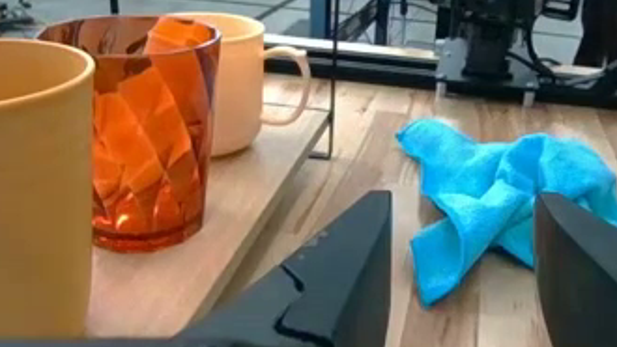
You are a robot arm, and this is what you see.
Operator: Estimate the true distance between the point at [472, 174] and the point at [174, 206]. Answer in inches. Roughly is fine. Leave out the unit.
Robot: 9
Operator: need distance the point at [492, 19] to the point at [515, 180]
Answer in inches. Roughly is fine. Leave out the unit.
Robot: 14
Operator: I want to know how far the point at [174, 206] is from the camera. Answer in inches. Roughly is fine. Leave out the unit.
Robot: 14
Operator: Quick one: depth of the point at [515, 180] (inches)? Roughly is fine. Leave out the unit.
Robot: 17
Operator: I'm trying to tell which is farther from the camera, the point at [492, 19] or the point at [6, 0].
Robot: point at [6, 0]
